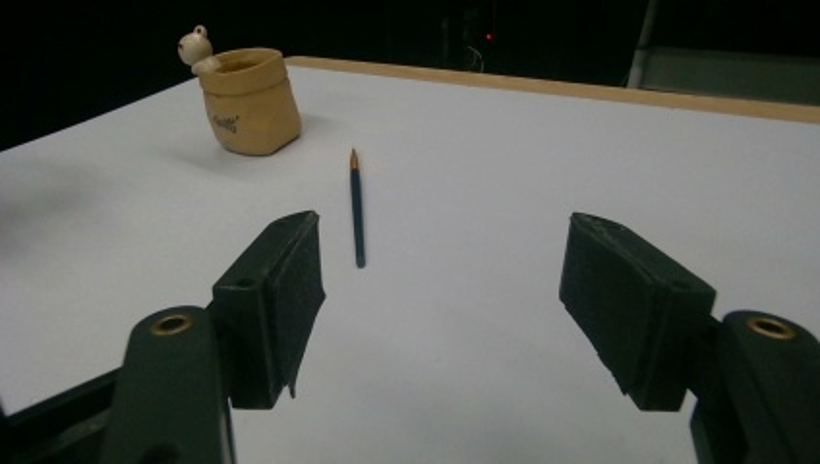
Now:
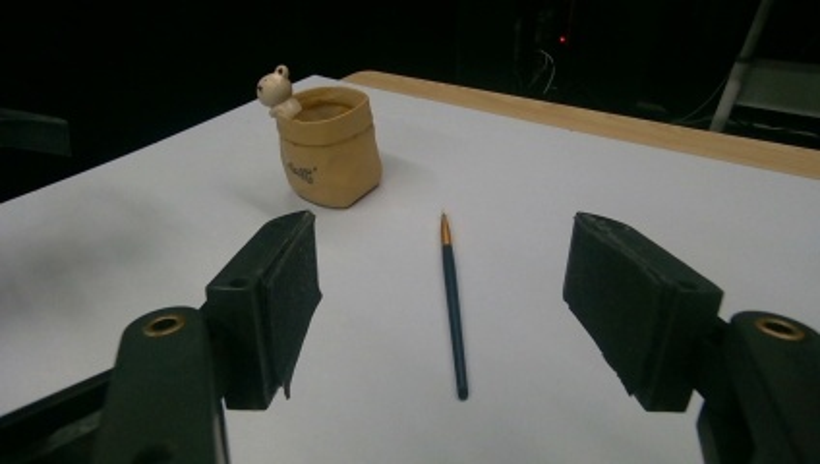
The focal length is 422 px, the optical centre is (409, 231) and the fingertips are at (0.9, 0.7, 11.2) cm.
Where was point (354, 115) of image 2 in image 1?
[269, 66]
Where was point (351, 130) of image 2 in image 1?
[267, 81]
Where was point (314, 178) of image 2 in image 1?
[237, 127]
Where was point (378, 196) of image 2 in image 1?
[299, 144]
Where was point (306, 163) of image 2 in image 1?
[229, 113]
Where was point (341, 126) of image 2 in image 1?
[258, 77]
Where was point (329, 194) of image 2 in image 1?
[252, 141]
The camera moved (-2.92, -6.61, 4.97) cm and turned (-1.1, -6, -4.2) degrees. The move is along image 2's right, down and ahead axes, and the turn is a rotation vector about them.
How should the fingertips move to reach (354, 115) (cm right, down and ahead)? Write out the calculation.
Same point in image 1: (269, 66)
Lens distortion: small
Corrected for the turn = (269, 66) rotated by (1.1, 6, 4.2) degrees = (328, 53)
Disparity in y = 53 - 115 = -62 px
Pixels from centre = 53 - 231 = -178 px
Depth = (focal length * move down - pixels from centre * move ahead) / disparity = (422 * (-6.61) - (-178) * 4.97) / (-62) = (-2789.42 - (-884.66)) / (-62) = -1904.76 / (-62) = 30.7 cm
Right of the camera = (x - centre x) * depth / focal length = (354 - 409) * 30.7 / 422 = -4.0 cm
Down from the camera = (y - centre y) * depth / focal length = (115 - 231) * 30.7 / 422 = -8.4 cm
From the fingertips = (right, down, depth) - fingertips = (-4.0, -8.4, 30.7) - (0.9, 0.7, 11.2) = (-4.9, -9.1, 19.5) cm
Between the fingers? no
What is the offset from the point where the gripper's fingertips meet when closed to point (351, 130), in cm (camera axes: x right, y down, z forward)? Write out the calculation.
Same point in image 1: (267, 81)
Lens distortion: small
Corrected for the turn = (267, 81) rotated by (1.1, 6, 4.2) degrees = (325, 68)
Disparity in y = 68 - 130 = -62 px
Pixels from centre = 68 - 231 = -163 px
Depth = (focal length * move down - pixels from centre * move ahead) / disparity = (422 * (-6.61) - (-163) * 4.97) / (-62) = (-2789.42 - (-810.11)) / (-62) = -1979.31 / (-62) = 31.9 cm
Right of the camera = (x - centre x) * depth / focal length = (351 - 409) * 31.9 / 422 = -4.4 cm
Down from the camera = (y - centre y) * depth / focal length = (130 - 231) * 31.9 / 422 = -7.6 cm
From the fingertips = (right, down, depth) - fingertips = (-4.4, -7.6, 31.9) - (0.9, 0.7, 11.2) = (-5.3, -8.3, 20.7) cm
Between the fingers? no
